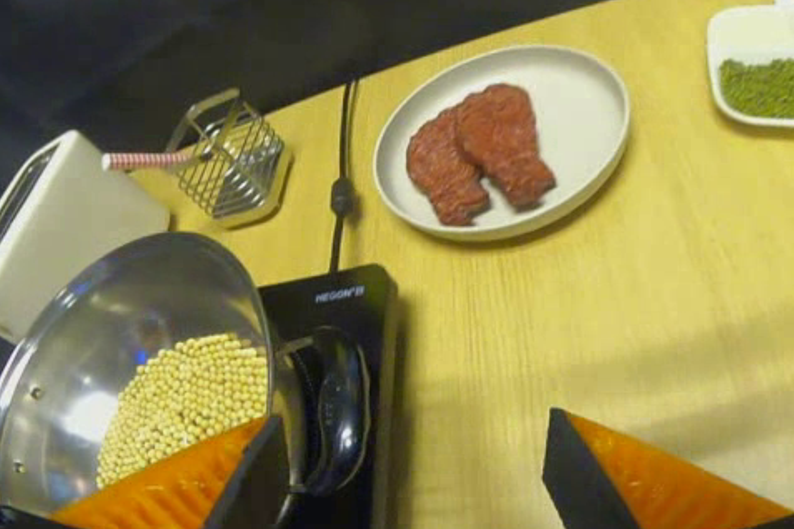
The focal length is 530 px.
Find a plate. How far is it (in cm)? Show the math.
Position in the image: (578, 88)
Edge pixels: (378, 188), (628, 99)
Apparent size = √((628 − 378)² + (188 − 99)²) = 265 px
True size ≈ 21.3 cm
Depth = focal length × true size / apparent size = 530 × 21.3 / 265 = 42.6 cm
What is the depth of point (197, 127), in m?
0.520
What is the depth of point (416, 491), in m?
0.267
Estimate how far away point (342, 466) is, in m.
0.219
